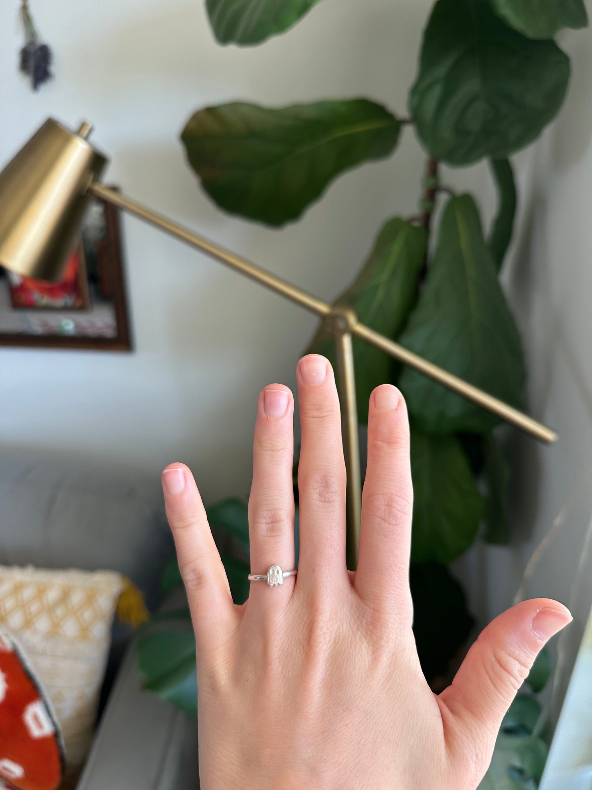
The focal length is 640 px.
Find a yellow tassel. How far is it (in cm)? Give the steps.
Position in the image: (132, 605)
Opposite edges: (125, 576), (136, 627)
Span in the image = sqrt((136 - 125)^2 + (627 - 576)^2) = 52 px
Real span: about 8.2 cm
Depth = focal length * real span / span in the image = 640 * 8.2 / 52 = 100.9 cm
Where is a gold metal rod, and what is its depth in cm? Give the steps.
Position in the image: (325, 310)
Opposite edges: (91, 184), (556, 437)
Span in the image = sqrt((556 - 91)^2 + (437 - 184)^2) = 529 px
Real span: about 48.4 cm
Depth = focal length * real span / span in the image = 640 * 48.4 / 529 = 58.6 cm
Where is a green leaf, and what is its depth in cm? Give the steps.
Position in the image: (462, 328)
Opposite edges: (462, 195), (462, 430)
Span in the image = 430 - 195 = 235 px
Real span: about 27.2 cm
Depth = focal length * real span / span in the image = 640 * 27.2 / 235 = 74.1 cm
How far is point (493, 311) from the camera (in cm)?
74.4
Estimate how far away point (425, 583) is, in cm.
93.8
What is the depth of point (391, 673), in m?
0.461
